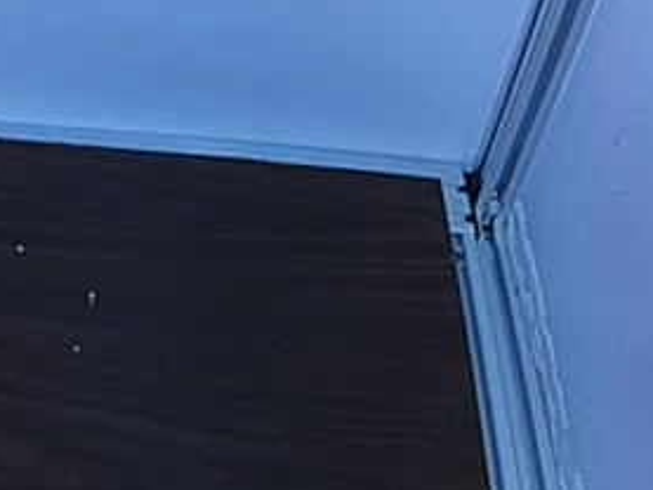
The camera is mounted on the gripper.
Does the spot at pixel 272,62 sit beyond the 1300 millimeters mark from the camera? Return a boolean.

False

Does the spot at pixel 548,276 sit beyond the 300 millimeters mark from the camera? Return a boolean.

True

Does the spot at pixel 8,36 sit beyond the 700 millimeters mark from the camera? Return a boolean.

False

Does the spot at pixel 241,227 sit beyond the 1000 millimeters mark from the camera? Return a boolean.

False

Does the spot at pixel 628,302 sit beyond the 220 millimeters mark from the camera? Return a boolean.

True

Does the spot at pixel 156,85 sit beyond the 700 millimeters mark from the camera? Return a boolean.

False

